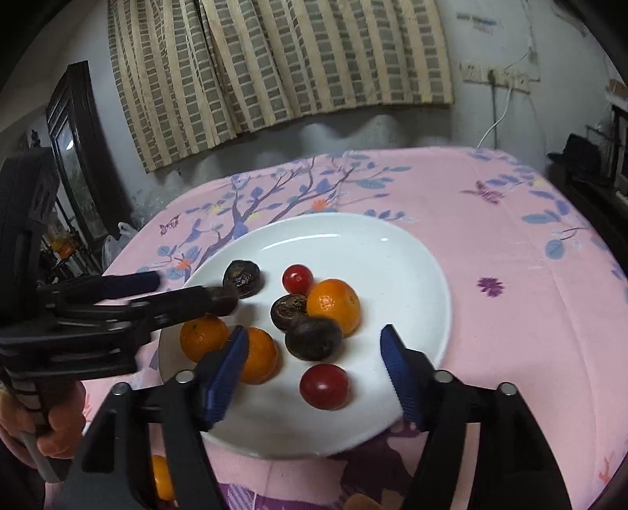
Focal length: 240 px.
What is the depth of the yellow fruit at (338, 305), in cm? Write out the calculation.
True span ≈ 4.1 cm
Endpoints: (311, 290), (360, 317)
Span in pixels = sqrt((360 - 311)^2 + (317 - 290)^2) = 56 px
Distance from the camera = focal length * true span / span in pixels = 240 * 4.1 / 56 = 17.6 cm
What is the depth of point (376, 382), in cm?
14.7
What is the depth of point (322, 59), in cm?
57.8
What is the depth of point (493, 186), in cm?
29.9
